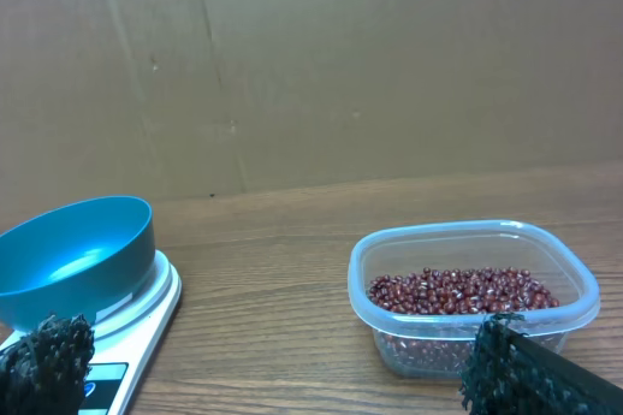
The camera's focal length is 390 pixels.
Input: Which way is the white scale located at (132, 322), left or right of the gripper jaws? Answer in JSON.
Output: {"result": "left"}
Input: to reach the blue bowl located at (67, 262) do the jaws go right? Answer in JSON.
Output: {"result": false}
Input: Forward distance along the approach axis, fingertips to the blue bowl? Answer in millimetres. Answer in JSON.
Output: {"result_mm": 286}
Input: How much further along its pointing direction must the tool tip go to reach the level of the white scale? Answer in millimetres. Answer in JSON.
Output: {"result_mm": 203}
